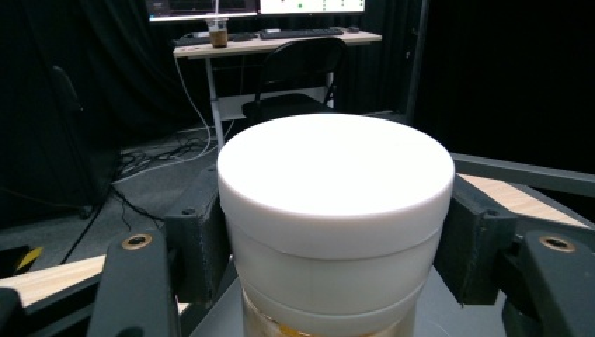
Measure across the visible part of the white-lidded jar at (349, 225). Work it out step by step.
Real span: about 4.8 cm
Edge pixels: (228, 225), (442, 225)
Span in pixels = 442 - 228 = 214 px
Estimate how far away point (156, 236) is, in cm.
6.8
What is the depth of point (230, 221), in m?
0.069
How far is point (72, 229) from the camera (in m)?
1.395
